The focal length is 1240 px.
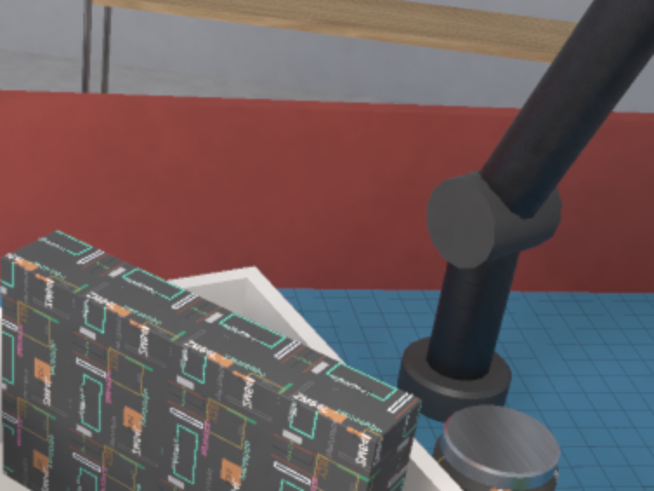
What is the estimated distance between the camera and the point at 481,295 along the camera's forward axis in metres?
1.027

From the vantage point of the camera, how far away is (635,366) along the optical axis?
1.192 m

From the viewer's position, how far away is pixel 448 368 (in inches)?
41.90

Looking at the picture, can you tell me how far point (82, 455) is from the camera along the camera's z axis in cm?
86.1

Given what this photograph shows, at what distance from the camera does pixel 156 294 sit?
0.817 meters

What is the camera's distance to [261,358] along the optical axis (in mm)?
768

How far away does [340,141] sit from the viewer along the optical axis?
3.815 feet

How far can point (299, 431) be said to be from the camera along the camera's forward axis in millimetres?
739

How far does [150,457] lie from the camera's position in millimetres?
822
